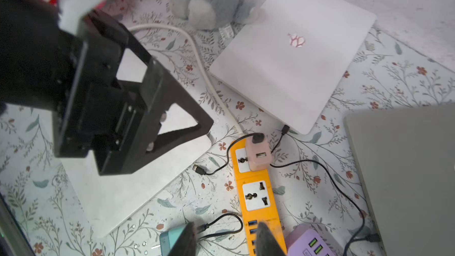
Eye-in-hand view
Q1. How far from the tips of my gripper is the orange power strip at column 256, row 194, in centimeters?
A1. About 15.4 cm.

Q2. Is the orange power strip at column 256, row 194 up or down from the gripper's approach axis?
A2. Down.

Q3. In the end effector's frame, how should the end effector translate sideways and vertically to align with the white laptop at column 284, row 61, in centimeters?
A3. 11.0 cm to the right and 6.2 cm up.

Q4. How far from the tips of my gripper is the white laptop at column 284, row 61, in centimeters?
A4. About 31.8 cm.

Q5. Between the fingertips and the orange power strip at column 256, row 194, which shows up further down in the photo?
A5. The fingertips.

